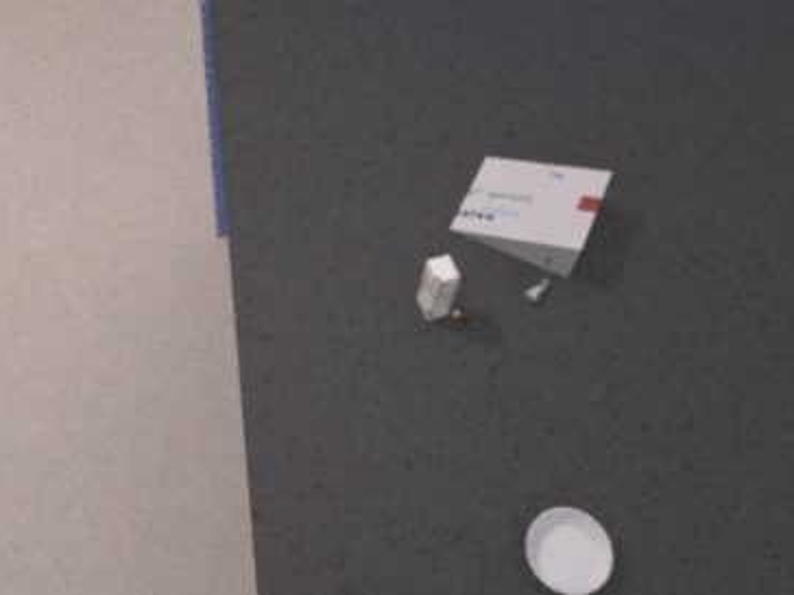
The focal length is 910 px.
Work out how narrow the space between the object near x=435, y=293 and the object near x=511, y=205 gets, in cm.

7.6

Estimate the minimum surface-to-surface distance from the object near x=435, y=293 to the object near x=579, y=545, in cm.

20.3

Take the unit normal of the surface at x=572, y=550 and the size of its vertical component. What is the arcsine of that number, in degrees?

90

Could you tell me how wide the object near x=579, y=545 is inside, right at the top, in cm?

6.7

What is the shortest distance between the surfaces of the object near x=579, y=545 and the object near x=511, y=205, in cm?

23.8

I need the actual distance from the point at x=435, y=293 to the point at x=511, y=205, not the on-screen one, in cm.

15.5

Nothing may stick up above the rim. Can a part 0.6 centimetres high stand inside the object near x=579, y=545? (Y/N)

Y

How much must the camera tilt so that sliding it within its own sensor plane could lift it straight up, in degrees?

57

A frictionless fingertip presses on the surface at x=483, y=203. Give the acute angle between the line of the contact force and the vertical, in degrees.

21

